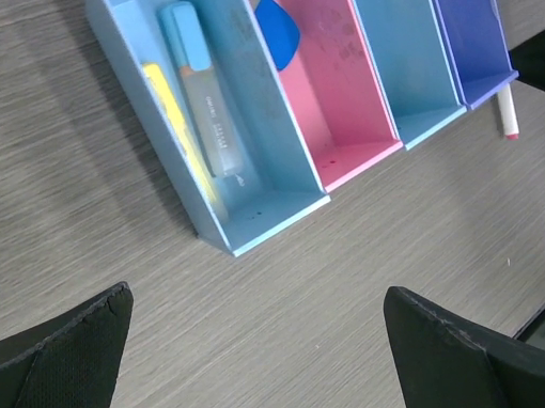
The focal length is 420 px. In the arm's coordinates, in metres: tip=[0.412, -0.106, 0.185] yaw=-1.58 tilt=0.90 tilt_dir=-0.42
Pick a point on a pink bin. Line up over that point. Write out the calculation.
Pink bin: pixel (330, 81)
Spot straight below the gripper: (155, 249)
Gap right in the picture ≈ 0.128 m
Gap up in the picture ≈ 0.126 m
Picture right, in the arm's axes = (cos(yaw), sin(yaw)) = (cos(-1.58), sin(-1.58)) = (-0.009, -1.000)
Picture up, in the arm's axes = (-sin(yaw), cos(yaw)) = (1.000, -0.009)
Move = gap right × picture right + gap up × picture up = 0.128 × (-0.009, -1.000) + 0.126 × (1.000, -0.009) = (0.125, -0.129) m
Goal = tip + move = (0.412, -0.106) + (0.125, -0.129) = (0.537, -0.235) m
Distance to move = √(0.125² + (-0.129)²) = 0.180 m
Lined up before moving (within 0.02 m)? 0.180 ≥ 0.02, so no
